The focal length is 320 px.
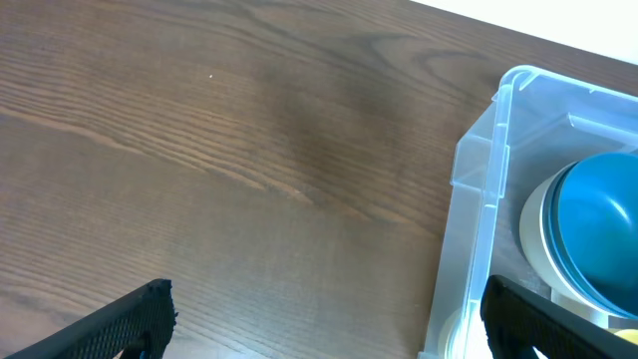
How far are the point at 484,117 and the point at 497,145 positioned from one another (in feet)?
0.395

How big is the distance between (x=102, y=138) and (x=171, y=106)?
0.092 metres

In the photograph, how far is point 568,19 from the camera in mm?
470

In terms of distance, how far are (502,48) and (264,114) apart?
0.375m

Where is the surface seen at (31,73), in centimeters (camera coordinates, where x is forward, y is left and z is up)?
(41.5, 37.5, 13.9)

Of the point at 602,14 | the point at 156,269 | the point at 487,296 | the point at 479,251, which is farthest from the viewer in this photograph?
the point at 602,14

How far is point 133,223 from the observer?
1.227 ft

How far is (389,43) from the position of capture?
474mm

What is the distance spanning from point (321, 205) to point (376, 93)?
0.178 m

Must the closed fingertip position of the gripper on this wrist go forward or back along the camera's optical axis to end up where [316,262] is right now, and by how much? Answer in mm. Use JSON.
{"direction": "forward", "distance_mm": 284}

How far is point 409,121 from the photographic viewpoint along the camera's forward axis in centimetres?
44.2

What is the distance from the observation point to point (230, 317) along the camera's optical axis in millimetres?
356

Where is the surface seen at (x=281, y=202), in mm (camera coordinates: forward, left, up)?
(396, 48, -28)

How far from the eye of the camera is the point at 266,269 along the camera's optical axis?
373 mm

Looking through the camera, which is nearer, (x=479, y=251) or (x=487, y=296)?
(x=487, y=296)

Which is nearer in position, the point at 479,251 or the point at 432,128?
the point at 479,251

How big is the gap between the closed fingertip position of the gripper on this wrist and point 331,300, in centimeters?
29.3

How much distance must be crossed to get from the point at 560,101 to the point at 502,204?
5.58 inches

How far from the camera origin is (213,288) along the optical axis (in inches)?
14.26

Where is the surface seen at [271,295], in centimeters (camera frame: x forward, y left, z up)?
(36.5, 5.6, -13.0)

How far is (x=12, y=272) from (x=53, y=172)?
117 millimetres

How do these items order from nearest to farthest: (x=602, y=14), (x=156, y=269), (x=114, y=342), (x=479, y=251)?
1. (x=114, y=342)
2. (x=479, y=251)
3. (x=156, y=269)
4. (x=602, y=14)

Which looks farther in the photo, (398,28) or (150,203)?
(398,28)

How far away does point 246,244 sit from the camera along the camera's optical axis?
379 millimetres

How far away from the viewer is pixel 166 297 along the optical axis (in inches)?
3.67

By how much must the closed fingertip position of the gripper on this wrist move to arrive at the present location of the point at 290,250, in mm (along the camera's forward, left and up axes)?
(286, 35, -49)

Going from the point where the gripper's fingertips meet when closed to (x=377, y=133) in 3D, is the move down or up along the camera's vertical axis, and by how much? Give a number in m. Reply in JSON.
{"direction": "up", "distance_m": 0.097}
